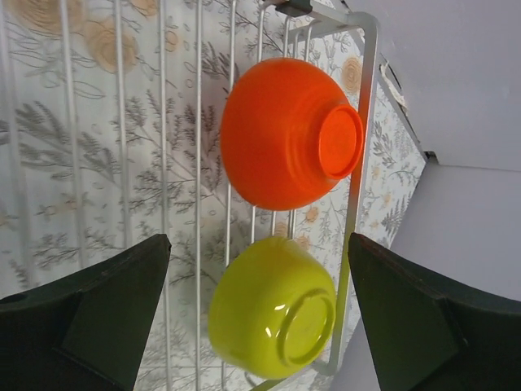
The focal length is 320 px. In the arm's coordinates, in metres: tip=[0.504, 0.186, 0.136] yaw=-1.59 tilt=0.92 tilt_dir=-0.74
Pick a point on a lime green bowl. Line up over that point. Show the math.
Lime green bowl: pixel (272, 315)
Spot straight below the gripper: (154, 197)
Error right in the image ≈ 0.037 m
Error up in the image ≈ -0.070 m
Image right, in the arm's axes = (cos(yaw), sin(yaw)) = (cos(-1.59), sin(-1.59)) = (-0.019, -1.000)
Image up, in the arm's axes = (-sin(yaw), cos(yaw)) = (1.000, -0.019)
Move = error right × image right + error up × image up = 0.037 × (-0.019, -1.000) + (-0.070) × (1.000, -0.019) = (-0.071, -0.036) m
New position = tip + move = (0.504, 0.186) + (-0.071, -0.036) = (0.433, 0.150) m
Distance to move = √((-0.071)² + (-0.036)²) = 0.080 m
Lined up to begin with (within 0.02 m)? 0.080 ≥ 0.02, so no
